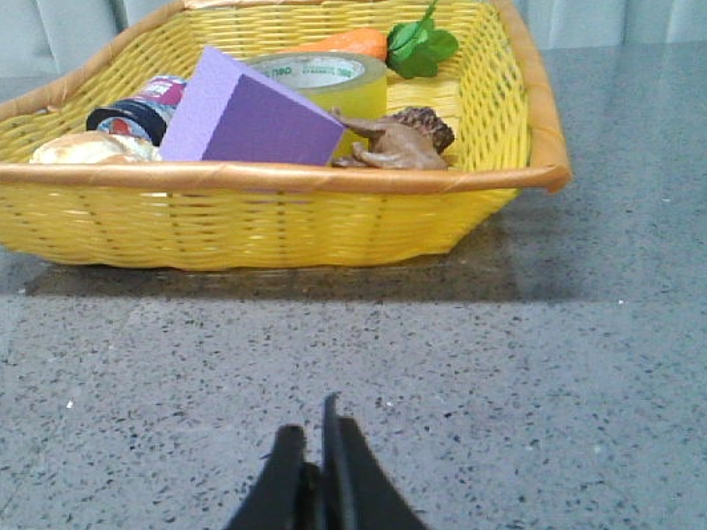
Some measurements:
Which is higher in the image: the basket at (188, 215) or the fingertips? the basket at (188, 215)
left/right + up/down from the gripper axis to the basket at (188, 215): left 53mm, then up 6mm
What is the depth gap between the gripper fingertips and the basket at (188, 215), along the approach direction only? 167mm
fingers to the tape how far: 319mm
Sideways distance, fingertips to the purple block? left 36mm
